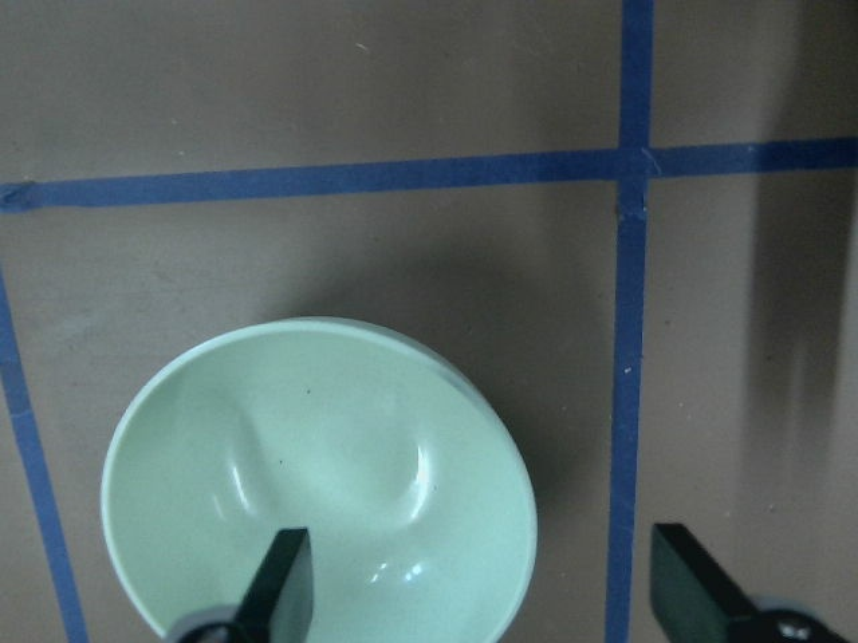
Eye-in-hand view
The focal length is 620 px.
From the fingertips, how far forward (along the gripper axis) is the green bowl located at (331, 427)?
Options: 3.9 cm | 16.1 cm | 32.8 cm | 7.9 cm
7.9 cm
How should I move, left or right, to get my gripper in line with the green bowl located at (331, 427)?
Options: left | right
left
